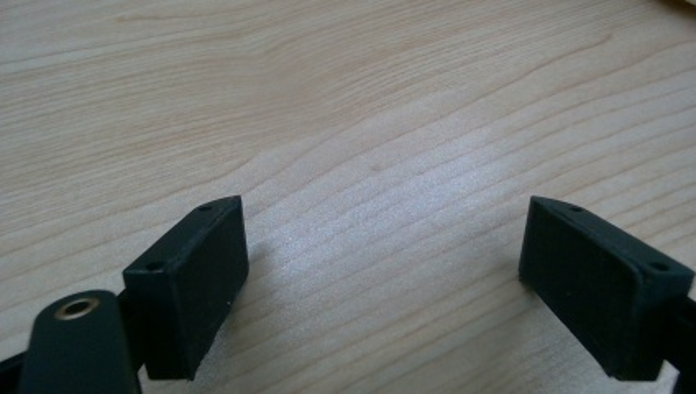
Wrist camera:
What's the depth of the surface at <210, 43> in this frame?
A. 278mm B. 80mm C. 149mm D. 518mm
C.

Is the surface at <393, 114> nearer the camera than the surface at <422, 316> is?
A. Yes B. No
B.

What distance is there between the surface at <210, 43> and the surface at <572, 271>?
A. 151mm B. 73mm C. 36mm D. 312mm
A.

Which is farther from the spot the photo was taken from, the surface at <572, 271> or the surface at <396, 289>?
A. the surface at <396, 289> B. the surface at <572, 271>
A.

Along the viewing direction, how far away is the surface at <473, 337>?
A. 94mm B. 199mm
A.

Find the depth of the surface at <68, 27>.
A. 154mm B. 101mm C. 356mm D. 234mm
A.

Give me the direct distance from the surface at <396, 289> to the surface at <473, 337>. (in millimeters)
23mm

